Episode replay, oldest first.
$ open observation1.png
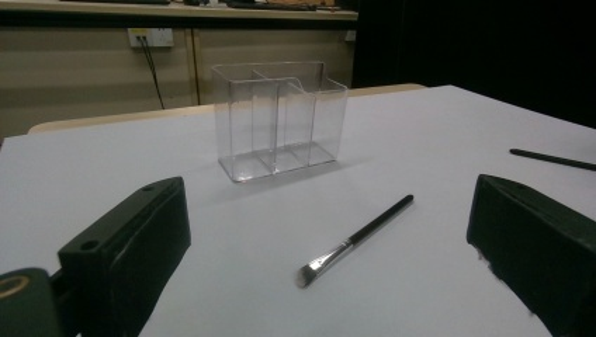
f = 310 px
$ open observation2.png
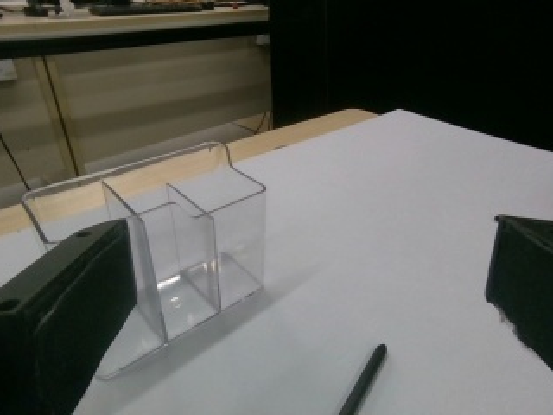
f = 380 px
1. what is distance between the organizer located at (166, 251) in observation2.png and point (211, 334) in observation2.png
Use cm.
Around 7.5 cm
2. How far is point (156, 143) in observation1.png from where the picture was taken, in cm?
Around 36.1 cm
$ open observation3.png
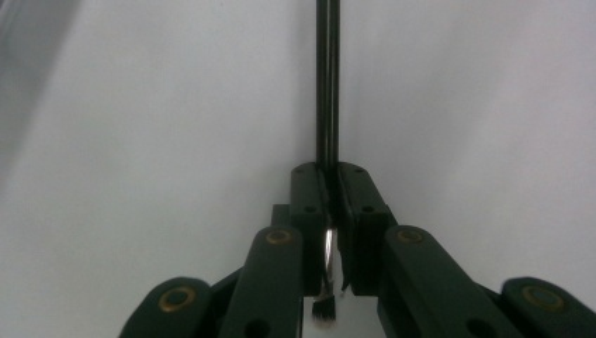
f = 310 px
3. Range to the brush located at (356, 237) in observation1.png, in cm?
Around 23.9 cm
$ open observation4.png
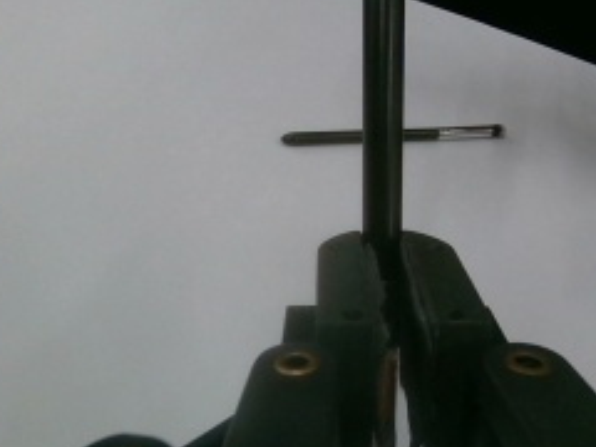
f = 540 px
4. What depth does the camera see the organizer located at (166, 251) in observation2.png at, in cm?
Around 20.6 cm
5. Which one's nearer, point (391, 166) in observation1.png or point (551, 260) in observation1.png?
Point (551, 260) in observation1.png
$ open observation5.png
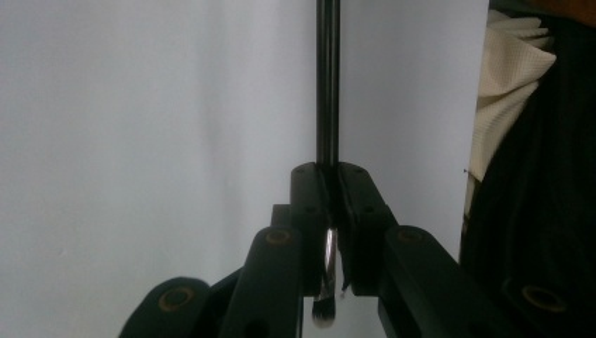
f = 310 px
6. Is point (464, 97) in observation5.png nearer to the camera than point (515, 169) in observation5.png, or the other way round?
Point (464, 97) in observation5.png
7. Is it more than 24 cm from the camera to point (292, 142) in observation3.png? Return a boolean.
False
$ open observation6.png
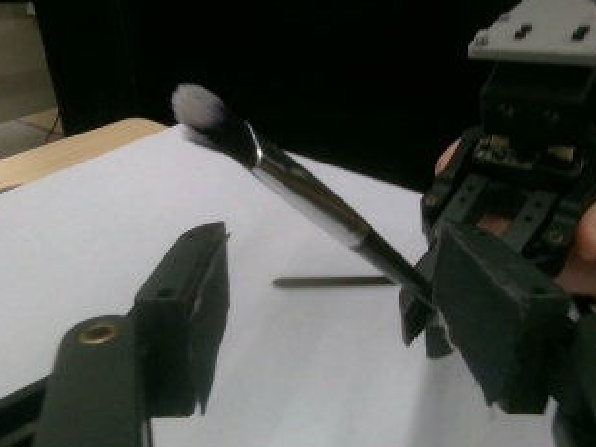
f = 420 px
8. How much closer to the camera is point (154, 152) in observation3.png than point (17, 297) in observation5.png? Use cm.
5.1 cm
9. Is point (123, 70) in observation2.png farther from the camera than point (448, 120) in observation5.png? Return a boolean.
True
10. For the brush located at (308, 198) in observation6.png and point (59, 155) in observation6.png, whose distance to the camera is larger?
Point (59, 155) in observation6.png
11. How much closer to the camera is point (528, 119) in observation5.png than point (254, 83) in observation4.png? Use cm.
11.1 cm
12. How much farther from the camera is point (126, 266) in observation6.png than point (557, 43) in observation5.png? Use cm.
8.2 cm
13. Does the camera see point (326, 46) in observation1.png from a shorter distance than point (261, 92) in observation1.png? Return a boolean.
False
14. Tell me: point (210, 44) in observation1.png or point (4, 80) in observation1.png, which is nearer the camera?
Point (4, 80) in observation1.png
